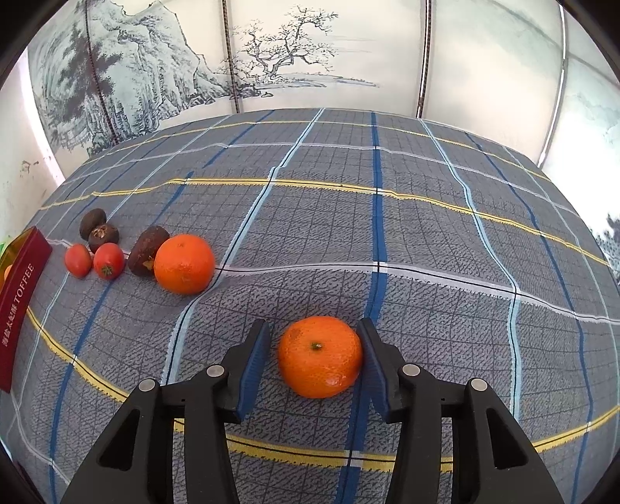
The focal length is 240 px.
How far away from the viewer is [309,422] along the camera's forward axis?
0.10 metres

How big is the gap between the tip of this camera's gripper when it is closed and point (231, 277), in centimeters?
6.5

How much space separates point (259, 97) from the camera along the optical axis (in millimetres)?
520

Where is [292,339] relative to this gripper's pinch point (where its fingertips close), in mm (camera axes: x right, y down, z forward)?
(-9, -3, -29)

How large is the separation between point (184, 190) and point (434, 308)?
0.27 metres

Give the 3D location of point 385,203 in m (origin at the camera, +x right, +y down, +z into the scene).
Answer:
(0.066, -0.052, 0.199)

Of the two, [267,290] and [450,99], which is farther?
[450,99]

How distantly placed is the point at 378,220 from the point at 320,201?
0.05 metres

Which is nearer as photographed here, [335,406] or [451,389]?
[451,389]

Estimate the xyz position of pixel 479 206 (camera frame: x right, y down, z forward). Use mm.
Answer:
(179, -60, 201)

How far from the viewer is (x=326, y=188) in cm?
21.6

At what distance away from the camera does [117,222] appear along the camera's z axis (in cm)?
20.8

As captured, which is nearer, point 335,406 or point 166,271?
point 335,406

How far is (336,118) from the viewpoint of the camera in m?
0.37

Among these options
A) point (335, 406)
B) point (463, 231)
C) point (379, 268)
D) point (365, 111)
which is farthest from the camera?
point (365, 111)

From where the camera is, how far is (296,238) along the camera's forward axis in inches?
6.88

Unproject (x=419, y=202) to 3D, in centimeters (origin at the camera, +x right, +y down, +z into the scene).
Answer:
(10.0, -5.5, 20.0)

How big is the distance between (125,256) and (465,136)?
580 millimetres

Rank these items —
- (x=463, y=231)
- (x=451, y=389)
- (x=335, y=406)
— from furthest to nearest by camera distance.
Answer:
1. (x=463, y=231)
2. (x=335, y=406)
3. (x=451, y=389)

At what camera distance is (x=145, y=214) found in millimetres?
210

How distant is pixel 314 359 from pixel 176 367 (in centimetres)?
8.4

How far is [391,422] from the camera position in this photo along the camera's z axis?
0.206 ft

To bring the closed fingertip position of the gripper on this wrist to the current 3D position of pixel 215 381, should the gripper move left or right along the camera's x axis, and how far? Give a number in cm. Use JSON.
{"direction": "left", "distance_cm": 3.3}

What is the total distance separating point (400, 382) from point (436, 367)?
0.05 metres

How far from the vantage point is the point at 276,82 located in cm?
48.4

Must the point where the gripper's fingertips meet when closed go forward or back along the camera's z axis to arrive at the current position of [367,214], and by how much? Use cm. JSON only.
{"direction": "forward", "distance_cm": 6.0}
